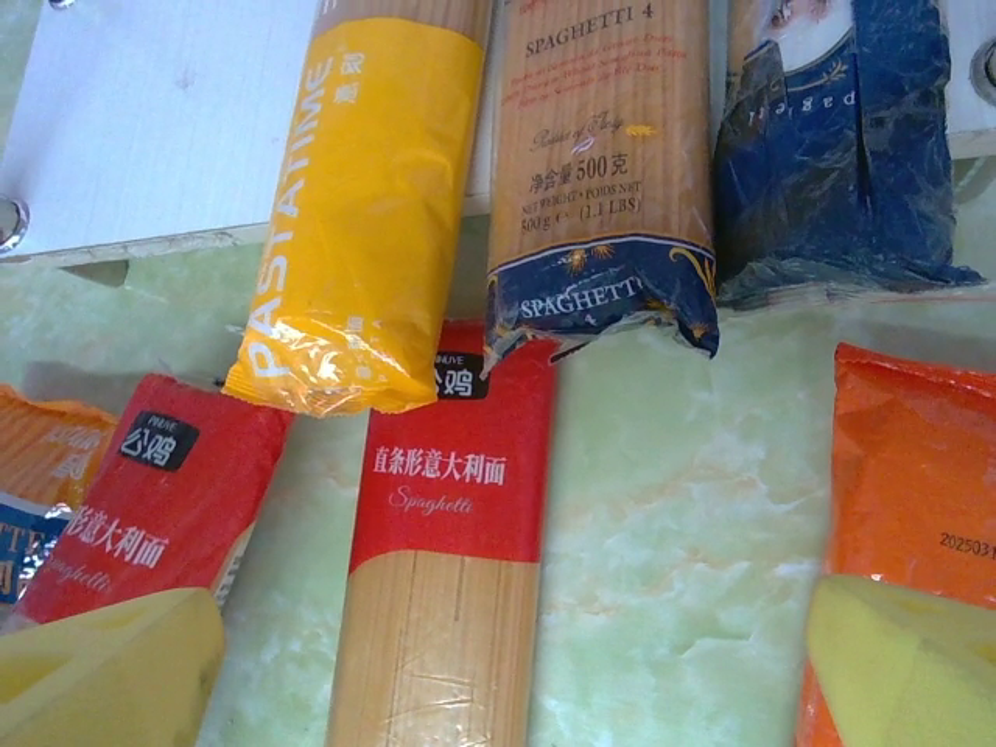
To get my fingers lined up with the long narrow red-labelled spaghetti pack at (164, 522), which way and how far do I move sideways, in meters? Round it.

0.14 meters left.

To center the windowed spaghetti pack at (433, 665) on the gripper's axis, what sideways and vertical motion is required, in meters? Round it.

The in-plane displacement from the gripper axis to the windowed spaghetti pack at (433, 665) amounts to 0.03 meters left and 0.13 meters down.

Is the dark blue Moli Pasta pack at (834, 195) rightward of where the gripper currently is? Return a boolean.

true

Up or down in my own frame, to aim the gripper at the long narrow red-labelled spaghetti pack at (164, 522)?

Move down.

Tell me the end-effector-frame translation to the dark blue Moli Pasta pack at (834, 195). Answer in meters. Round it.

The gripper should go 0.09 meters right, 0.05 meters up and 0.10 meters forward.

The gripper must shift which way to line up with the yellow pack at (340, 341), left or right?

It's left for the yellow pack at (340, 341).

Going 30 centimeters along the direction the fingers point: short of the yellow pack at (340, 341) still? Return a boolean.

false

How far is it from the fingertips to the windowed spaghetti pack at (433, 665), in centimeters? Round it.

I estimate 17 centimeters.

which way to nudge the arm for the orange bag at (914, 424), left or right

Confirmed: right.

